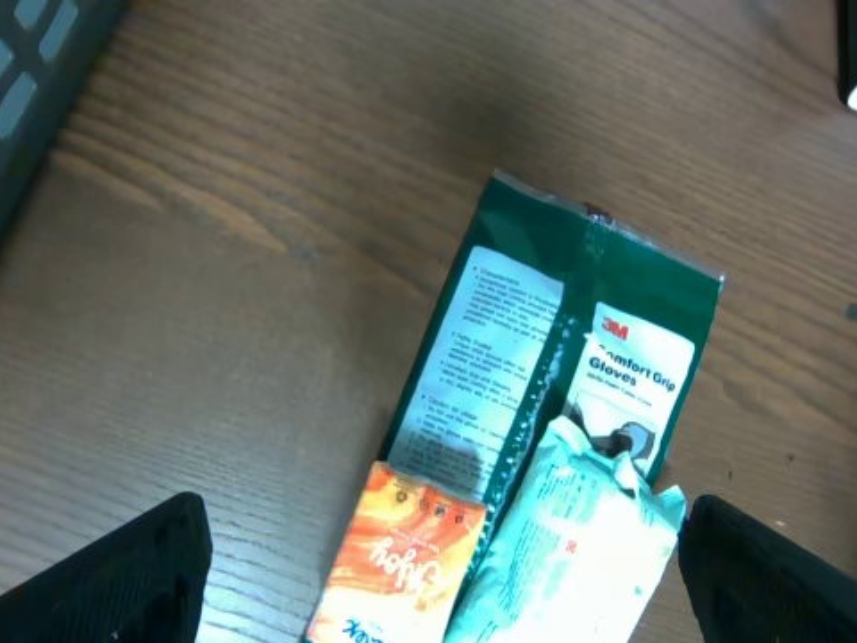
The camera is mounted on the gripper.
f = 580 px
Along the gripper's pointing direction, would the pale green wipes packet seen at [582, 547] lie beyond a 10 in advance? (yes/no)
No.
Up or down relative to the camera picture to get the arm pointing at the pale green wipes packet seen at [582, 547]?
Down.
Is the orange packet seen at [391, 588] leftward or rightward of the gripper?
Left.
I need to center on the pale green wipes packet seen at [582, 547]. Shift left or right?
Right.
How far does the arm still need to advance before the fingertips are even with the orange packet seen at [391, 588]? Round it.
4 in.
